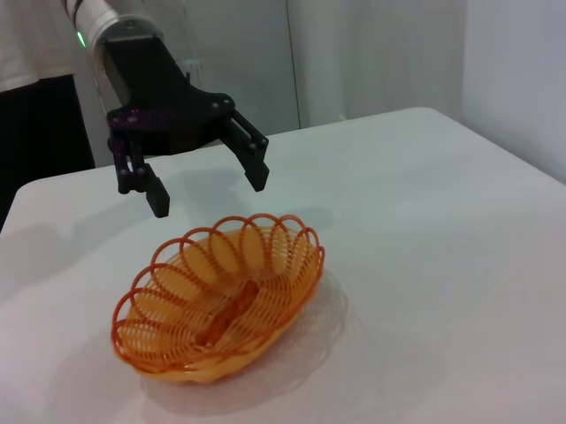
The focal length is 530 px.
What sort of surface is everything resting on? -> It's a smooth, plain white tabletop.
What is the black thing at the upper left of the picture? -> It's a robot gripper with two jaws, on the end of a light-coloured arm.
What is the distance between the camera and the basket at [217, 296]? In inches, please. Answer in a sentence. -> The distance from the camera to the basket at [217, 296] is 18.6 in.
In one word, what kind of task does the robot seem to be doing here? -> Grasping
